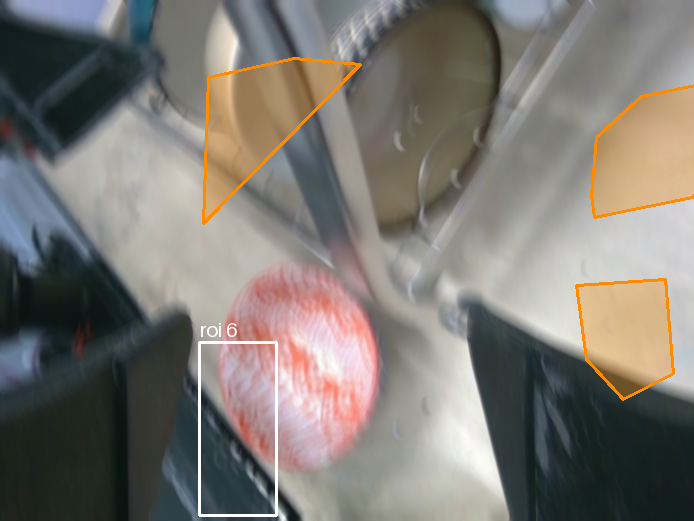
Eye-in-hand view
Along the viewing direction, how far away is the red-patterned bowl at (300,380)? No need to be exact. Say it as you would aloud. Thirteen inches.
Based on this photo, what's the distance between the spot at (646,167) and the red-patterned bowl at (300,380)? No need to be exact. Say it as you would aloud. Ten inches.
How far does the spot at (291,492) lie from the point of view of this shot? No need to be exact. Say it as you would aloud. Thirteen inches.
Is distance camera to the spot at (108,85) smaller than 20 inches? Yes.
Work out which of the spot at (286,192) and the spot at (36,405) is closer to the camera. The spot at (36,405).
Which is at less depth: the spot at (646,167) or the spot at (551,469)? The spot at (551,469).
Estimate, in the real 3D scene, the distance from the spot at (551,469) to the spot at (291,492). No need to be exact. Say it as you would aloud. Eleven inches.
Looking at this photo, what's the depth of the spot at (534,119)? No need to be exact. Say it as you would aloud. Eleven inches.
